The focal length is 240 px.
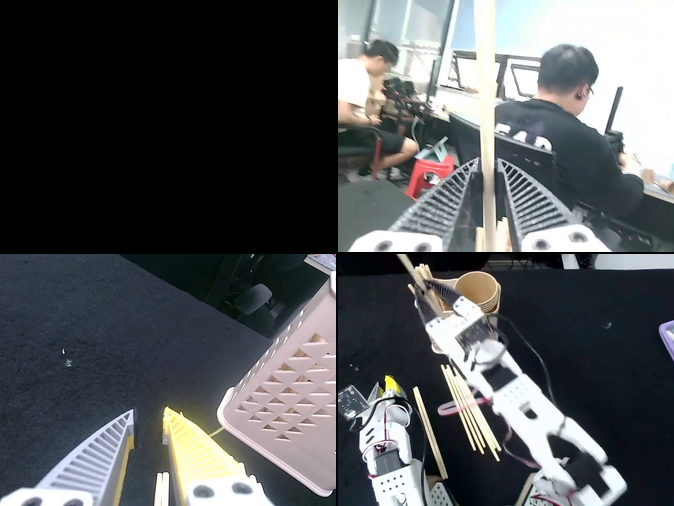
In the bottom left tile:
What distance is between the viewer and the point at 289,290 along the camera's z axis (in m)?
0.971

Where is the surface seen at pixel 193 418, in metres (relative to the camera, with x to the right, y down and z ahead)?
(0.033, 0.043, 0.254)

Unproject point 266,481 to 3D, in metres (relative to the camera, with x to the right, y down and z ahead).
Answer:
(0.102, 0.102, 0.234)

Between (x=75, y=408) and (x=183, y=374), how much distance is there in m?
0.133

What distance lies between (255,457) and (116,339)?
8.03 inches

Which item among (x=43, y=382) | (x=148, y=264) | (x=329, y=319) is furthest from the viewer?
(x=148, y=264)

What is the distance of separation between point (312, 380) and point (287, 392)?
0.073 feet

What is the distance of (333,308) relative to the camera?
157 millimetres

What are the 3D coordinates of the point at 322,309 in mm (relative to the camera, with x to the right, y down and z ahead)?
(108, -46, 161)

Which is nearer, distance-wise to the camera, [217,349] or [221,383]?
[221,383]

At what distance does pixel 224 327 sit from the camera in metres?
0.397

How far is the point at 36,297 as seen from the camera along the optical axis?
0.953ft

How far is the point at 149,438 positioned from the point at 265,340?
299mm

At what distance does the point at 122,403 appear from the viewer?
0.775 ft

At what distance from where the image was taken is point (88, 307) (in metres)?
0.312

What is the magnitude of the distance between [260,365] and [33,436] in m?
0.208

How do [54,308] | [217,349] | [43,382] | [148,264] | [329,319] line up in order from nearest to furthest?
[329,319] → [43,382] → [54,308] → [217,349] → [148,264]

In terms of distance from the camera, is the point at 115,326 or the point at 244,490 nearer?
the point at 244,490

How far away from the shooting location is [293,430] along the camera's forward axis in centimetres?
22.0

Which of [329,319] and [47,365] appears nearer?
[329,319]

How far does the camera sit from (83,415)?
214 mm

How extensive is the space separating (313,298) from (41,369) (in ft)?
0.793

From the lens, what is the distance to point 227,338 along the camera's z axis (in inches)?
14.96
